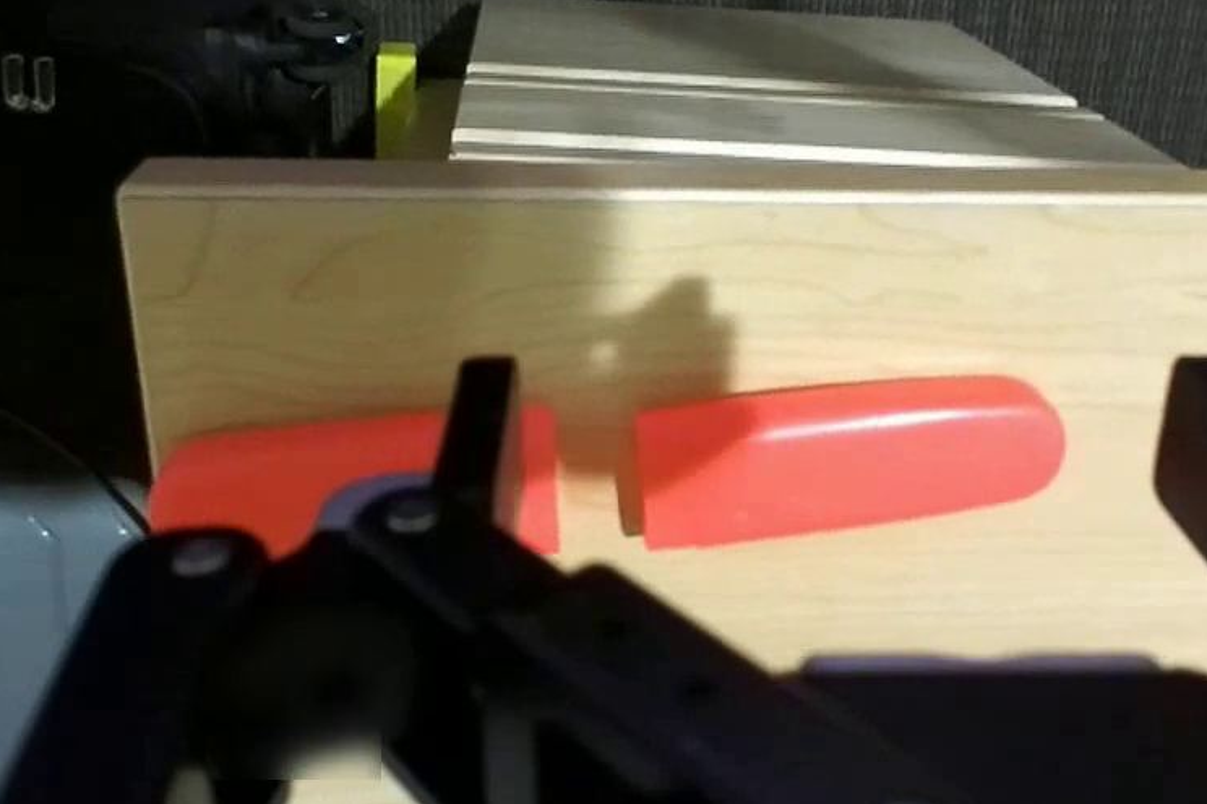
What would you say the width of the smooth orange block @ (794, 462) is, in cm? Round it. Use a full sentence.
A grasp on the smooth orange block @ (794, 462) requires a jaw opening of about 4 cm.
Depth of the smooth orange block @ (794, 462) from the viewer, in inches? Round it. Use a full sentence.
The range from the camera to the smooth orange block @ (794, 462) is 12 in.
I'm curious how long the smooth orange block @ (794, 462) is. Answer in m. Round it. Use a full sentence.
The longest measurement of the smooth orange block @ (794, 462) is around 0.12 m.
